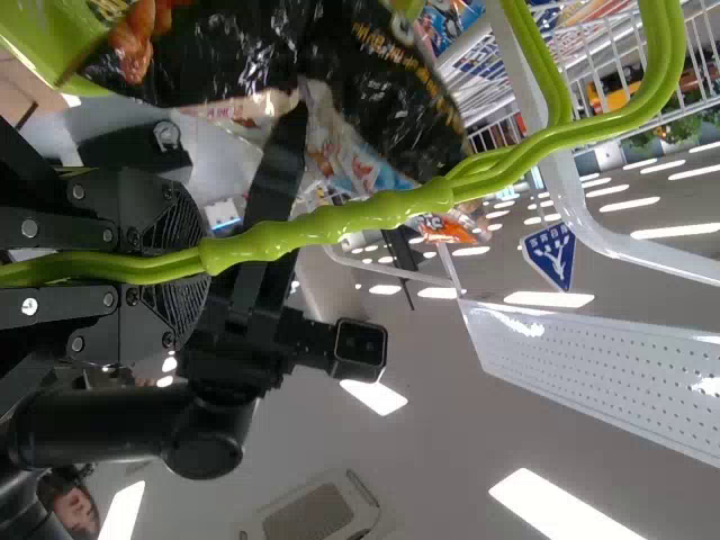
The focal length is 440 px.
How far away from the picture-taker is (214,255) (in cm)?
13.9

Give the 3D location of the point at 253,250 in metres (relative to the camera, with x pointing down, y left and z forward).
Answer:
(-0.005, 0.034, 0.142)

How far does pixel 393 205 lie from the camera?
14.1 centimetres

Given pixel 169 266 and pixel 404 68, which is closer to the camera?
pixel 169 266

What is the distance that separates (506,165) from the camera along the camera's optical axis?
14.5 cm

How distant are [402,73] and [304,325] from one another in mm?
213

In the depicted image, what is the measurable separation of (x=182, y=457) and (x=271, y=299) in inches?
7.90

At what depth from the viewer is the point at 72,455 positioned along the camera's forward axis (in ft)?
1.324

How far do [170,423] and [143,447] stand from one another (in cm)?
3.6

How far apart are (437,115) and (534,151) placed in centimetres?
7.0

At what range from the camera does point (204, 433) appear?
0.387m

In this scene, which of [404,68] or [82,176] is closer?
[82,176]

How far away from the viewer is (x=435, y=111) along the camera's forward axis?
199 mm

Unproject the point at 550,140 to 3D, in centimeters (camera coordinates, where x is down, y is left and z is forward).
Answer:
(-4.0, -6.1, 14.0)

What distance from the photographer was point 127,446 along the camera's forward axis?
401 mm

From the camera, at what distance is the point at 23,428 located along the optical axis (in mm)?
401

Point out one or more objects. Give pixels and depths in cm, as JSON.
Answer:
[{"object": "handles", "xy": [372, 213], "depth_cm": 14.1}]
